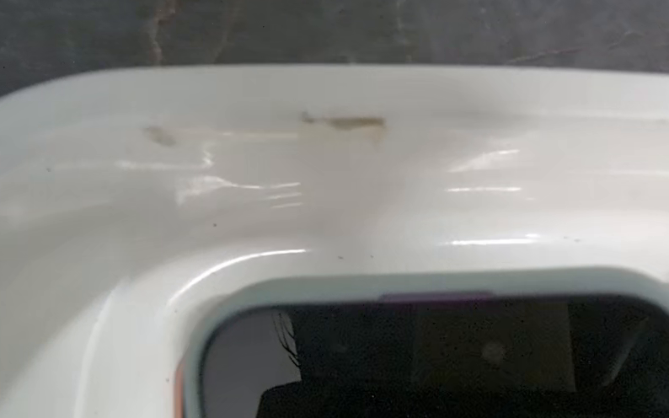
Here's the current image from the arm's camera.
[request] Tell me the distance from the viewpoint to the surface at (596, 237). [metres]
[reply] The camera is 0.173 metres from the surface at (596, 237).
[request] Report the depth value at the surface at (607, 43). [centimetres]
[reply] The camera is 18.6 centimetres from the surface at (607, 43).
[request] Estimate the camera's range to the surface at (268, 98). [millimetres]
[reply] Looks like 107 millimetres.
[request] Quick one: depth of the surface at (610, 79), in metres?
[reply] I'd say 0.104 metres.
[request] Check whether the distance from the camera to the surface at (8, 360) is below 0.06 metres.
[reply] no
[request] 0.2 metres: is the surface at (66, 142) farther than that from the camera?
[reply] no
